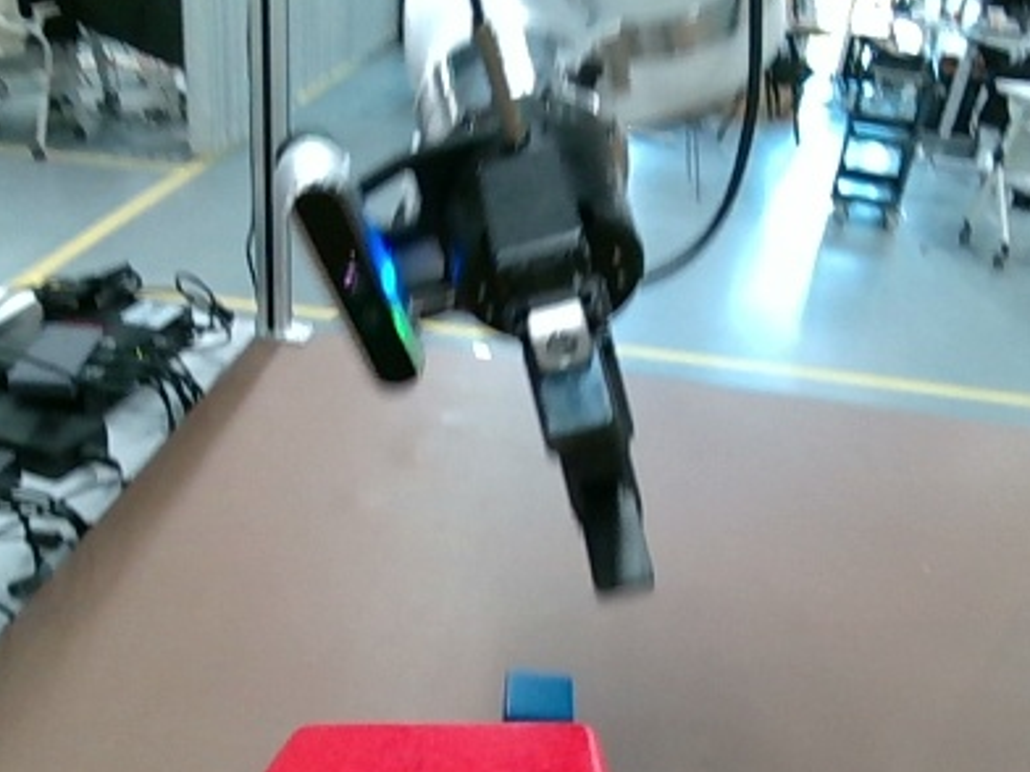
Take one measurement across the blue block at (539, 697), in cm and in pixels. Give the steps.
True span ≈ 5.2 cm
Edges: (505, 697), (574, 697)
Span in the image = 574 − 505 = 69 px
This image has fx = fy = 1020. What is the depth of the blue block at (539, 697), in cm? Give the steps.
Depth = focal length × true span ÷ span in the image = 1020 × 5.2 ÷ 69 = 76.9 cm
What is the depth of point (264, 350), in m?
1.365
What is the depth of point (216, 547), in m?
0.959
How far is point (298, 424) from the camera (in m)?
1.191
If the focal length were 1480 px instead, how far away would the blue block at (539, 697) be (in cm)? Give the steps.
Depth = focal length × true span ÷ span in the image = 1480 × 5.2 ÷ 69 = 111.5 cm
